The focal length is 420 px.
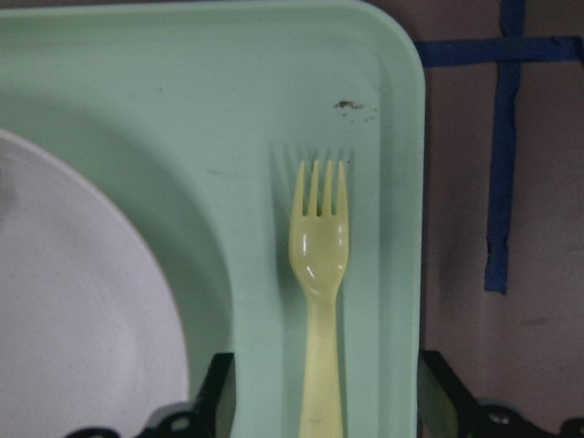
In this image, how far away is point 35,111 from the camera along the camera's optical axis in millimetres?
169

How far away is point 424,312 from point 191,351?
106 mm

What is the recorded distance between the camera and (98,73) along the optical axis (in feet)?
0.55

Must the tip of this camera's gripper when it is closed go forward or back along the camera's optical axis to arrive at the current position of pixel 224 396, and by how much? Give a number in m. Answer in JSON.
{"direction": "back", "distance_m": 0.030}

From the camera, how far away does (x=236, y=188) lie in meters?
0.18

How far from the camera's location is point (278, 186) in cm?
17.7

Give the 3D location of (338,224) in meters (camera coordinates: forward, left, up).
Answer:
(0.177, -0.019, -0.001)

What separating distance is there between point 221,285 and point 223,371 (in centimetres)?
5.3

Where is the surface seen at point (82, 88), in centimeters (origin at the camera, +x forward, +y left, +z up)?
(16.7, 8.3, 5.2)

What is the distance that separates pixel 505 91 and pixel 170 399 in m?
0.19

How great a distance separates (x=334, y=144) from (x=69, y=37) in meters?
0.11

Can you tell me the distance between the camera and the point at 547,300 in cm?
18.9

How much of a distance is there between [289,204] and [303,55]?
60 millimetres

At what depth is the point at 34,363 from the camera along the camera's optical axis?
0.19m

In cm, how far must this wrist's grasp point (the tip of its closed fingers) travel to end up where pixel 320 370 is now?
3.0

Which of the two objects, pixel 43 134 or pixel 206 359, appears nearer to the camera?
pixel 43 134

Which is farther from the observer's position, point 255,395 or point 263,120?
point 255,395

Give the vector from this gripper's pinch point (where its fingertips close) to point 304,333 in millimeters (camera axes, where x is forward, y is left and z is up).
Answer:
(29, 7, 7)

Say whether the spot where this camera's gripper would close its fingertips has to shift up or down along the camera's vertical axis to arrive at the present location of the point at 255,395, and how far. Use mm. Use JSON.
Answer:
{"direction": "down", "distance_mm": 22}

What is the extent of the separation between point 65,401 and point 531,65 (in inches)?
9.71

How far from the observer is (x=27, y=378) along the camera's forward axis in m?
0.19

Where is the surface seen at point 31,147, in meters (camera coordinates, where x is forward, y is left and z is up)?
(0.152, 0.094, 0.026)

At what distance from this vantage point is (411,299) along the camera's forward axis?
0.18 meters

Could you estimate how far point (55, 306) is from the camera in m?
0.18
